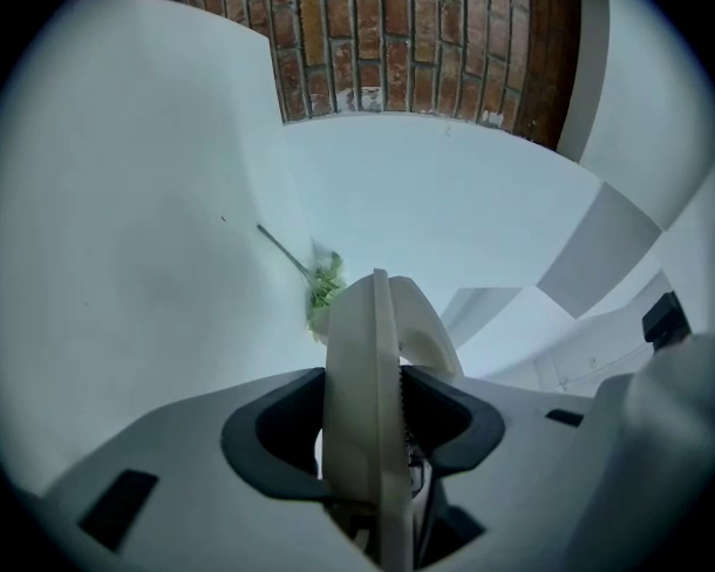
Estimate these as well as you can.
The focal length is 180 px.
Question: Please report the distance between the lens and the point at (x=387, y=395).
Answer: 0.088 meters

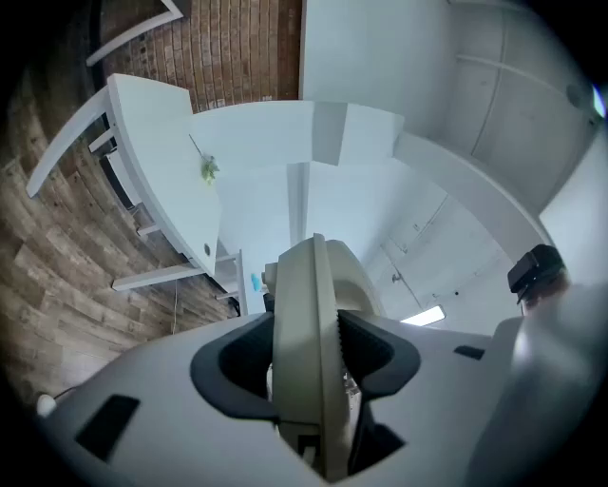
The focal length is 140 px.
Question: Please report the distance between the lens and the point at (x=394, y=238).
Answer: 2.126 meters

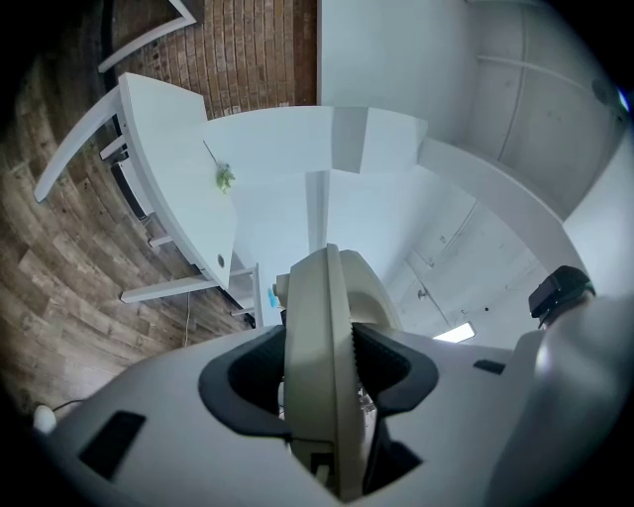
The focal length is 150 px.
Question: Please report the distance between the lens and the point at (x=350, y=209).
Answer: 1.256 meters

